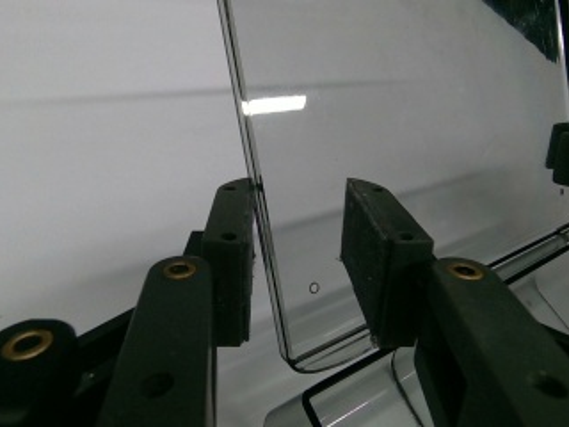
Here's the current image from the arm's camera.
A string stretched from the spot at (233, 194) to the spot at (72, 308) would measure 7.5 centimeters.
The range from the camera to the spot at (461, 404) is 6.7 centimeters.
Weighing the spot at (100, 273) against the spot at (95, 381) for camera distance, the nearer is the spot at (95, 381).
The scene depth at the spot at (216, 264) is 8.1 centimeters.
